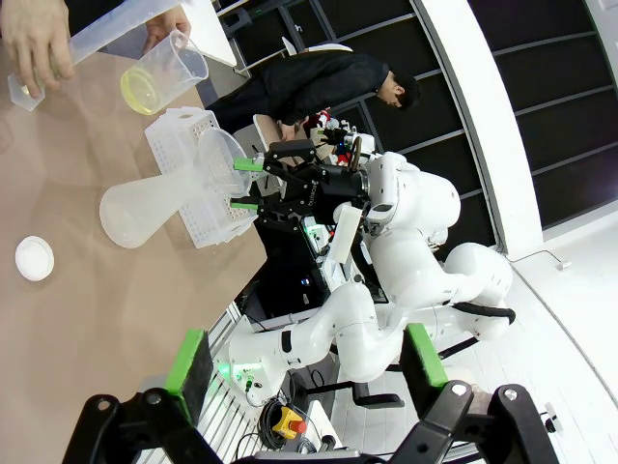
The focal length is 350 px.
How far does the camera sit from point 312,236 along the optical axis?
2004mm

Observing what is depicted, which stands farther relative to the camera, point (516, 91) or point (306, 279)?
point (516, 91)

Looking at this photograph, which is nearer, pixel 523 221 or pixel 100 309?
pixel 100 309

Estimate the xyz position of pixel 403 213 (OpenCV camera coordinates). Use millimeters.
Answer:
(139, -36, 495)

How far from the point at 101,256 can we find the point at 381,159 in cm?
41.4

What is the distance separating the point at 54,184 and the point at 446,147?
4875 mm

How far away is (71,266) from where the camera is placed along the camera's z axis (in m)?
0.388

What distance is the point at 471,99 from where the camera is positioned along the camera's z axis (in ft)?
13.003

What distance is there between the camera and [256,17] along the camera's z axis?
443.9cm

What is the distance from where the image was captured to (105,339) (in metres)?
0.404

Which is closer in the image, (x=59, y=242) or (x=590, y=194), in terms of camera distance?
(x=59, y=242)

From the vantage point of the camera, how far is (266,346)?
85.6cm

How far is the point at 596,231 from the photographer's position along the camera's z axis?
366.6 centimetres

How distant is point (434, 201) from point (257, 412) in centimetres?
74.0

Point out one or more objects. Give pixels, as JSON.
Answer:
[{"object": "clear beaker", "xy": [179, 58]}, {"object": "pale yellow solution", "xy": [143, 89]}]

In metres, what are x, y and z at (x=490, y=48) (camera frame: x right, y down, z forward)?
(2.390, -2.478, 3.668)

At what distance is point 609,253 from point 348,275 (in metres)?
3.487

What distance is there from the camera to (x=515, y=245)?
14.369ft
